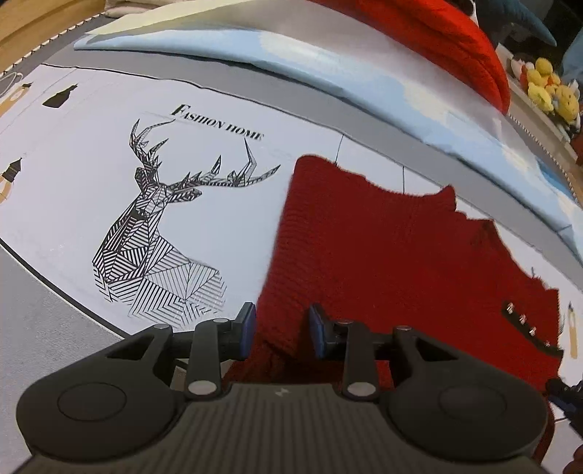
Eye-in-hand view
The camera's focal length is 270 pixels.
Q: Where in the image can you see the printed bedsheet?
A: <73, 152>
Q: Next, the distance between pixel <218, 140> and pixel <314, 153>. In inches, please.
A: About 4.5 inches.
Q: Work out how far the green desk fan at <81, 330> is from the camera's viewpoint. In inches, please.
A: I can't answer that: there isn't a green desk fan in the photo.
